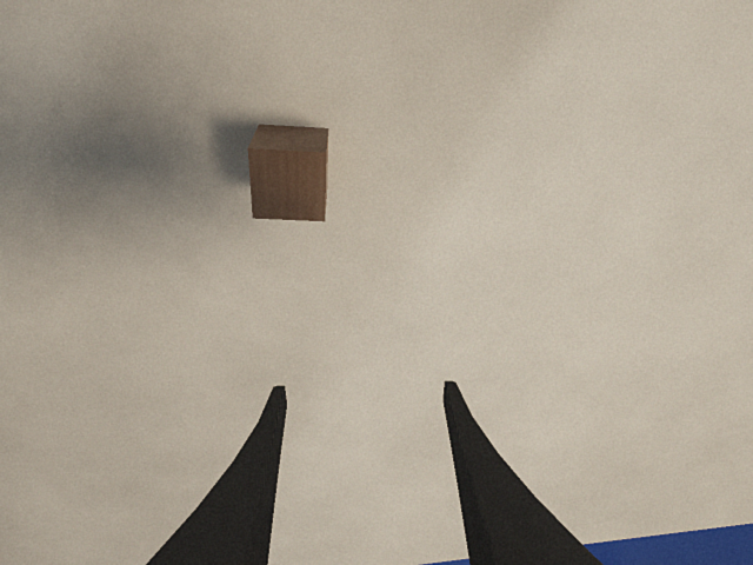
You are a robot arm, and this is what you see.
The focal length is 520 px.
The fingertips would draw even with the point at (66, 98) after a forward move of 3 in.
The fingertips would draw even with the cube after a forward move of 2 in.
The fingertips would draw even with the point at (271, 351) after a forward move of 3 in.
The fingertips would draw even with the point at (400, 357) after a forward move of 3 in.
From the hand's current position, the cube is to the left.
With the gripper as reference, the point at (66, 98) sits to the left.
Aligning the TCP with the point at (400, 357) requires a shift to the right.
